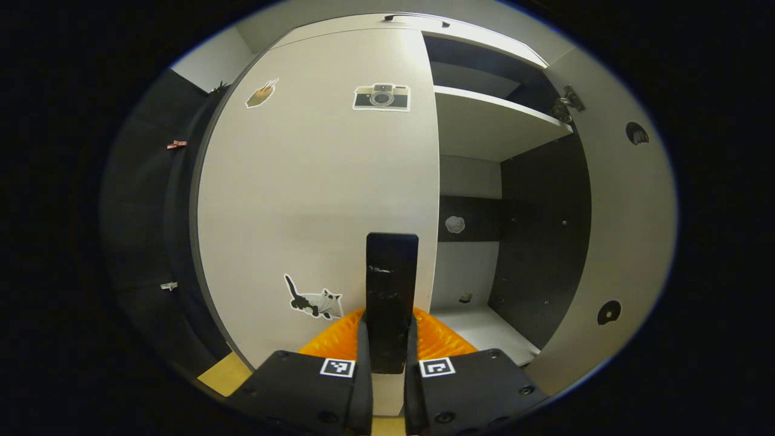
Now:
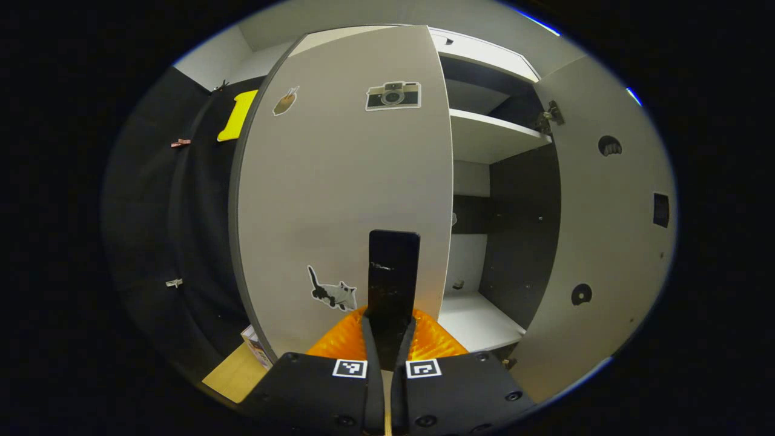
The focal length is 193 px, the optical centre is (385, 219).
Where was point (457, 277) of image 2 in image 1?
[464, 289]
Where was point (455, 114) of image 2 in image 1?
[459, 93]
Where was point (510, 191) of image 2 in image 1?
[525, 191]
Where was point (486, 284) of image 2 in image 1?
[497, 297]
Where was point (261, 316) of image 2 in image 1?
[230, 333]
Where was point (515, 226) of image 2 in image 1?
[532, 231]
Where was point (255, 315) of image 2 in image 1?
[224, 326]
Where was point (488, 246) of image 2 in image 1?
[500, 255]
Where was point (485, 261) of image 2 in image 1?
[496, 271]
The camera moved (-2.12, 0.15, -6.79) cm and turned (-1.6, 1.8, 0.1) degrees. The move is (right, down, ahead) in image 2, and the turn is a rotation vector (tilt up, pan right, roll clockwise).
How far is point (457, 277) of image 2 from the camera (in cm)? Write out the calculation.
Match in image 1: (464, 289)
Lens distortion: too large to triangulate
Depth by eye ≈ 54.7 cm
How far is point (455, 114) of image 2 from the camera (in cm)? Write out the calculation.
Match in image 1: (459, 93)
Lens distortion: too large to triangulate
Depth by eye ≈ 24.2 cm
